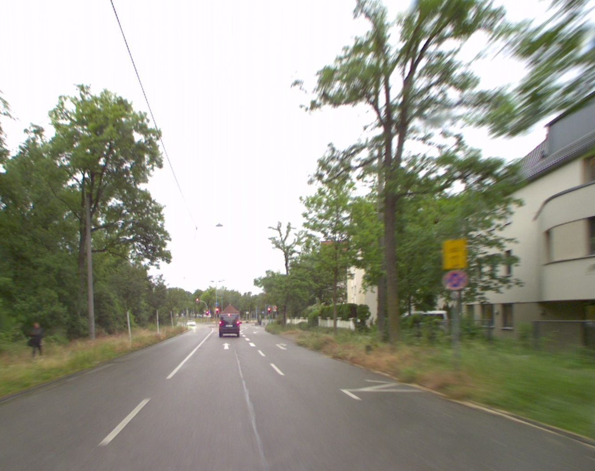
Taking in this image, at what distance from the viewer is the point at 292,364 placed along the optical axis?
1447cm

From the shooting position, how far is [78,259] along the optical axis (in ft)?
122

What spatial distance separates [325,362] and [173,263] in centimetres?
2376

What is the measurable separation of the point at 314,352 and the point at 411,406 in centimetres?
1333

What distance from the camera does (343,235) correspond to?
22.9 meters

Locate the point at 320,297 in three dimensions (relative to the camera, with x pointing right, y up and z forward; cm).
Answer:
(290, -817, 5939)

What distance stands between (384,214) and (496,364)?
774 centimetres

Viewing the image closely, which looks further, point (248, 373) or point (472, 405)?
point (248, 373)

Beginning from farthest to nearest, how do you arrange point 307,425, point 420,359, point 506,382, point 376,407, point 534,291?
point 534,291 > point 420,359 > point 506,382 > point 376,407 > point 307,425

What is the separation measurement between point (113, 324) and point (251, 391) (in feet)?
110

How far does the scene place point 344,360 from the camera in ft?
52.8

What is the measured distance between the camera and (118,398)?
8.02 meters

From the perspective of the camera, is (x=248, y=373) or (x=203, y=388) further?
(x=248, y=373)

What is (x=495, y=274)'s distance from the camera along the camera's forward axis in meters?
22.8

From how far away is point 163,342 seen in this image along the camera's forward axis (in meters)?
29.8

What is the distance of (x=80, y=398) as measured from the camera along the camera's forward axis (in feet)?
26.7

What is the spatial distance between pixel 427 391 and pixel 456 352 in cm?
215

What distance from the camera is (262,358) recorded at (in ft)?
55.2

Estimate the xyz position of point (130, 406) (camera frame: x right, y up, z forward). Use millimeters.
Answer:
(-2976, -2977, 7113)

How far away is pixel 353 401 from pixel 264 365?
6486 millimetres

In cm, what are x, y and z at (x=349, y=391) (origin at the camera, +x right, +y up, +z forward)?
(111, -328, 930)

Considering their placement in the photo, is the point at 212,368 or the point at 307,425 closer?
the point at 307,425

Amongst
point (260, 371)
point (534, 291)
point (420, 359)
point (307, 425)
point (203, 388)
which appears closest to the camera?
point (307, 425)
